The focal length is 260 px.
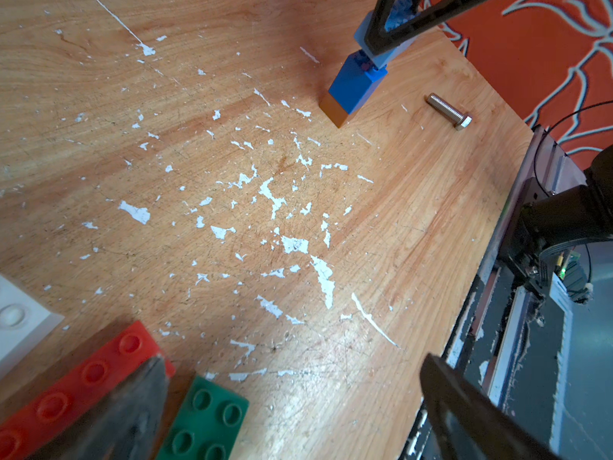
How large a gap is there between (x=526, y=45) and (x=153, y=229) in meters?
0.708

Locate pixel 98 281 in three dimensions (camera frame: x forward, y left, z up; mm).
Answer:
(139, 118, -27)

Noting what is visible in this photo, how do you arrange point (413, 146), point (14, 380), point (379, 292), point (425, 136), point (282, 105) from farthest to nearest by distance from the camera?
1. point (425, 136)
2. point (413, 146)
3. point (282, 105)
4. point (379, 292)
5. point (14, 380)

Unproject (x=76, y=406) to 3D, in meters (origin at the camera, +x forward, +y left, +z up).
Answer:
(0.108, 0.100, -0.072)

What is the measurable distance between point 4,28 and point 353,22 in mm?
384

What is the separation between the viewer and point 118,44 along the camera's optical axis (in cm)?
19.6

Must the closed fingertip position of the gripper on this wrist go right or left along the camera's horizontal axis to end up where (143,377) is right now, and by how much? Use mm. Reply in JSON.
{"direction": "left", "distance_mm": 47}

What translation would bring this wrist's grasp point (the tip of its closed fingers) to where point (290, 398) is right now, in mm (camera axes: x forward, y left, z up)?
(67, 4, -50)

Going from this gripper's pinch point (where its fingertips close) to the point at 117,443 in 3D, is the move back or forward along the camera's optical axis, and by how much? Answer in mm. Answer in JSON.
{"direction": "back", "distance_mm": 21}

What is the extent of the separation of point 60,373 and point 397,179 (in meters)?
0.299

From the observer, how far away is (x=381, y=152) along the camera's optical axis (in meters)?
0.292

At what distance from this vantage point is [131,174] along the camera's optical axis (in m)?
0.166

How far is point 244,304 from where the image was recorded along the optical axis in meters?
0.170

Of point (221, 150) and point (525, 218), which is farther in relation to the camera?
point (525, 218)

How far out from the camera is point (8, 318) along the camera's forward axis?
10.5 cm

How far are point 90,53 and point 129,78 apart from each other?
3.1cm

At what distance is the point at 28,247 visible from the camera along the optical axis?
13.0cm

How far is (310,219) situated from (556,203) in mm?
331

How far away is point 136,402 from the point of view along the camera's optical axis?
0.077m

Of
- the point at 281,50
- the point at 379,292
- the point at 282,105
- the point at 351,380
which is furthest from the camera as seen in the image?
the point at 281,50

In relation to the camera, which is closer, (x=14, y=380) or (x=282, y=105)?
(x=14, y=380)

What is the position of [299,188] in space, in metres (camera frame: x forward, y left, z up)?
(0.224, 0.006, 0.034)

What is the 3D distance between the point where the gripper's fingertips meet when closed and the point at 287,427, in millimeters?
88

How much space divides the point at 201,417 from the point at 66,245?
11.5 centimetres

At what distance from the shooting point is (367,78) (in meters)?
0.236

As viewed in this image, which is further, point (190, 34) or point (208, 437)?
point (190, 34)

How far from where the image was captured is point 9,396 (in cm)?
11.2
